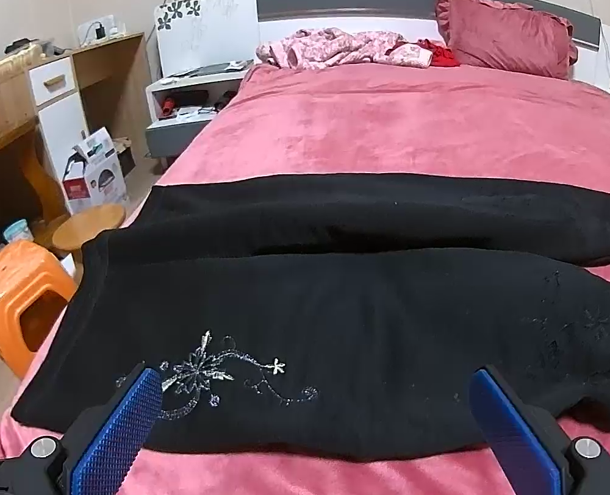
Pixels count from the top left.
1. Estimate depth: the spot at <248, 313>. Tell me briefly.
It's about 32.5 centimeters away.
2. Next, the distance between the spot at <531, 61> and the spot at <248, 313>. Tell me briefly.
About 192.2 centimeters, straight-line.
3. Could you estimate how far the spot at <65, 230> is from the camera? Tell me briefly.
102.8 centimeters.
4. Tell me the distance from the viewpoint to the spot at <326, 147>. Tell me briefly.
That's 61.5 centimeters.
5. How far does the spot at <103, 428> lie from the point of view of this shot? Tell me briefly.
The camera is 7.7 centimeters from the spot at <103, 428>.
6. Which sits further from the lens, the spot at <432, 67> or the spot at <216, 249>? Tell me briefly.
The spot at <432, 67> is more distant.
7. Tell me the distance between the camera and the spot at <531, 61>. Tell me briefly.
It's about 147.4 centimeters away.
